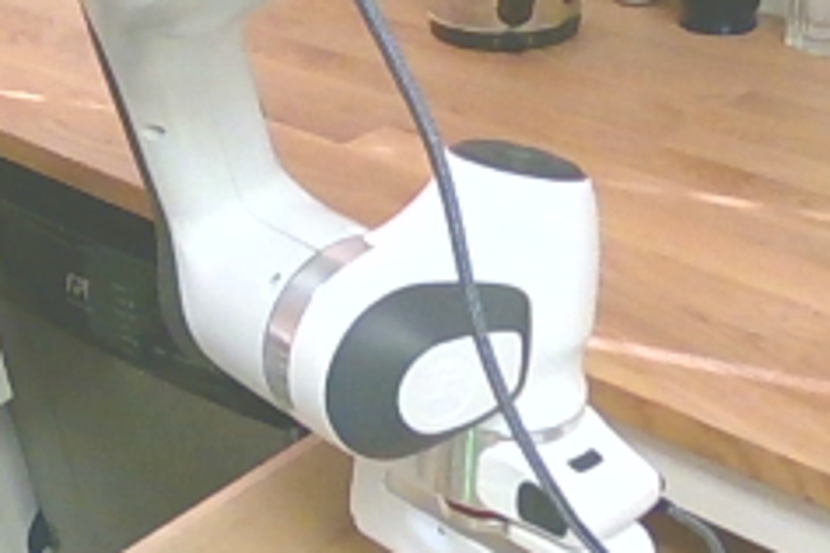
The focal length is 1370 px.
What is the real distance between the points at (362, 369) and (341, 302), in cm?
3.1
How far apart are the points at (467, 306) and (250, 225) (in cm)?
12.1
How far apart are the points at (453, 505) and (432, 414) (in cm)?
12.9
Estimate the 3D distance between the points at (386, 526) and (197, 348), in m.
0.180
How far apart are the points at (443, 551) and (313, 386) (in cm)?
19.5
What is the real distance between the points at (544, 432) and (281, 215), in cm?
16.6
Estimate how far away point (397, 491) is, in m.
0.775
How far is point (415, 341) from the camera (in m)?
0.581
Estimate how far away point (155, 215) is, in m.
0.646
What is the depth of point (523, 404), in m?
0.669
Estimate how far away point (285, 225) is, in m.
0.642
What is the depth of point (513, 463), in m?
0.672
